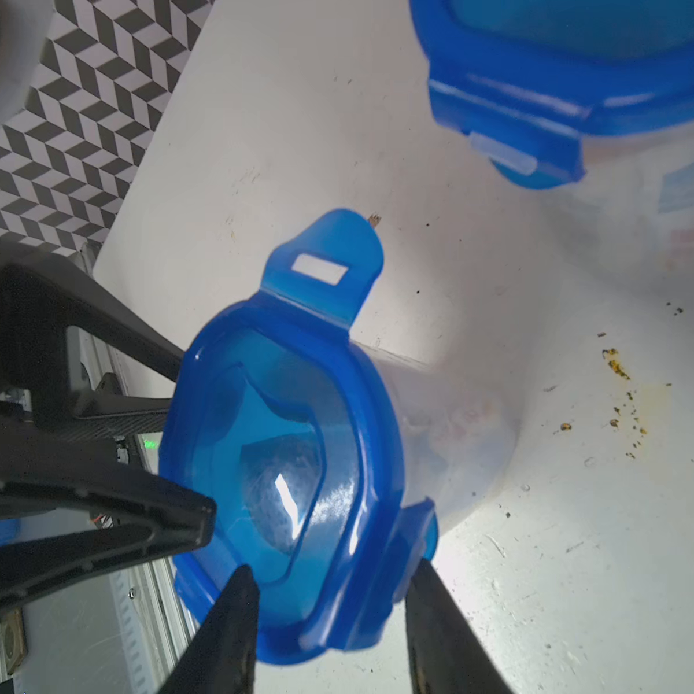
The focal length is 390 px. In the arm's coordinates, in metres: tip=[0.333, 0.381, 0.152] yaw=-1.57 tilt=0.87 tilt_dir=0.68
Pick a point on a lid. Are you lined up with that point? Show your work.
Lid: pixel (546, 73)
Spot straight below the gripper: (310, 583)
Gap right in the picture: about 0.059 m
Gap up in the picture: about 0.088 m
Picture right, in the arm's axes = (cos(yaw), sin(yaw)) = (cos(-1.57), sin(-1.57)) = (0.001, -1.000)
Picture up, in the arm's axes = (-sin(yaw), cos(yaw)) = (1.000, 0.001)
Move = gap right * picture right + gap up * picture up = 0.059 * (0.001, -1.000) + 0.088 * (1.000, 0.001) = (0.088, -0.059) m
New position = tip + move = (0.333, 0.381) + (0.088, -0.059) = (0.421, 0.322) m
Distance to move = sqrt(0.088^2 + (-0.059)^2) = 0.106 m
Lined up (within 0.02 m)? 0.106 >= 0.02, so no
